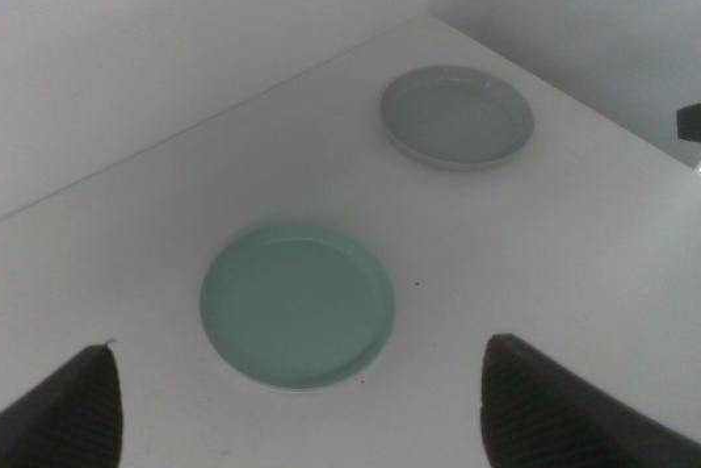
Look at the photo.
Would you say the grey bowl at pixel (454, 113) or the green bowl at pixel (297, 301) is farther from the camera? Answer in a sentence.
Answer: Out of the grey bowl at pixel (454, 113) and the green bowl at pixel (297, 301), the one further from the camera is the grey bowl.
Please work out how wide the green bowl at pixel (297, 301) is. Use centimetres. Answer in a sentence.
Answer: The true width of the green bowl at pixel (297, 301) is 18.8 cm.
